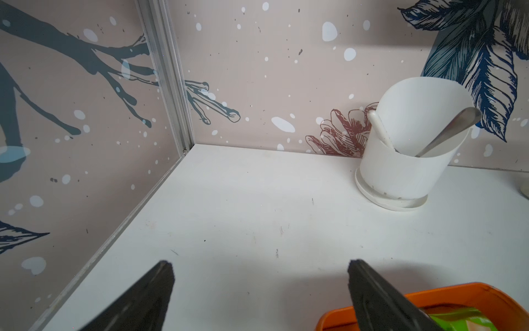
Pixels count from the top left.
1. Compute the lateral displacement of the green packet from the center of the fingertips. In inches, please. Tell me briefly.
Close to 7.8 in right.
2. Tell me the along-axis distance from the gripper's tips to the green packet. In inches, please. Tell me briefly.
Estimated 1.3 in.
